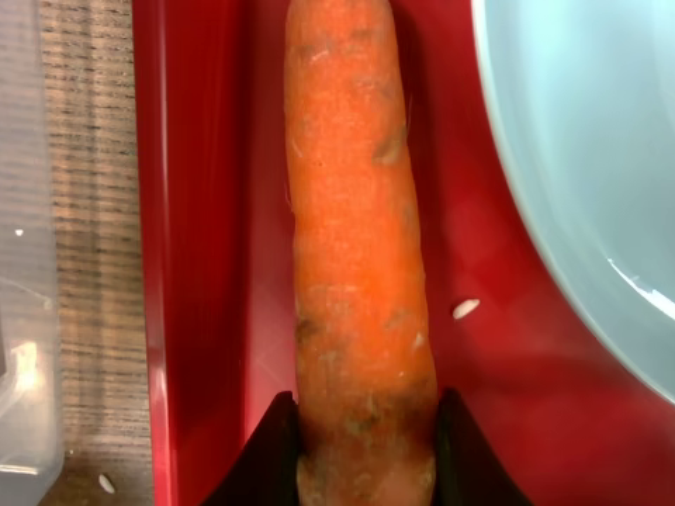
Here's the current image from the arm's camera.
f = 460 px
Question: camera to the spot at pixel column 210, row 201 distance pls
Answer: Approximately 3.4 inches.

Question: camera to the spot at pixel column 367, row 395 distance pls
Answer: Approximately 2.9 inches.

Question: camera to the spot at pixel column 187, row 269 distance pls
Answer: Approximately 3.4 inches.

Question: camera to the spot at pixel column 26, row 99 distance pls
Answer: Approximately 3.7 inches.

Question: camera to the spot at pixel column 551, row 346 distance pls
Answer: Approximately 3.9 inches.

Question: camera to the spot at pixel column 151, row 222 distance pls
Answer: Approximately 3.2 inches.

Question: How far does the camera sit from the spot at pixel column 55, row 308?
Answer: It's 4.1 inches away.

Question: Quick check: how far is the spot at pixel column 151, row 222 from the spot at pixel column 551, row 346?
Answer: ~3.4 inches

